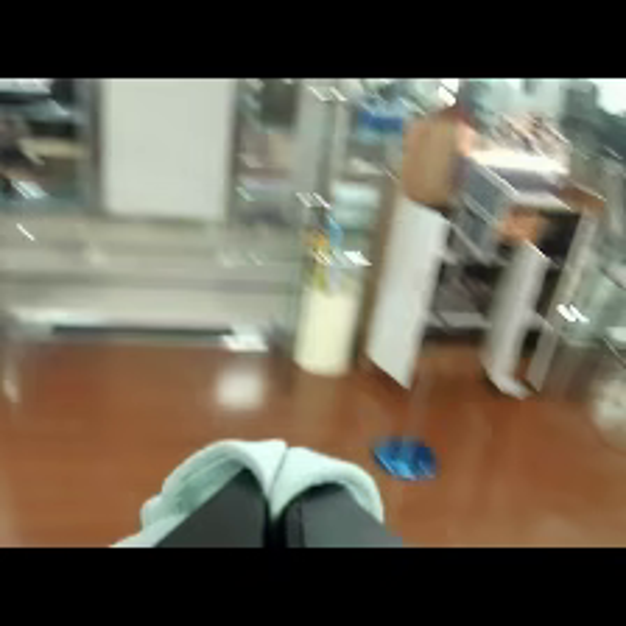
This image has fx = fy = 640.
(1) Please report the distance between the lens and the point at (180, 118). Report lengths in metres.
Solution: 1.46
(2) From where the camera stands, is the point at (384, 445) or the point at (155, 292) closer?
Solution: point at (384, 445)
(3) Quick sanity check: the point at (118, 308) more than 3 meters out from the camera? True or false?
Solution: False
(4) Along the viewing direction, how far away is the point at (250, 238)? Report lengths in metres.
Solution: 1.58
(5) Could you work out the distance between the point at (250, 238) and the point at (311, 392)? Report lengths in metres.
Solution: 0.43
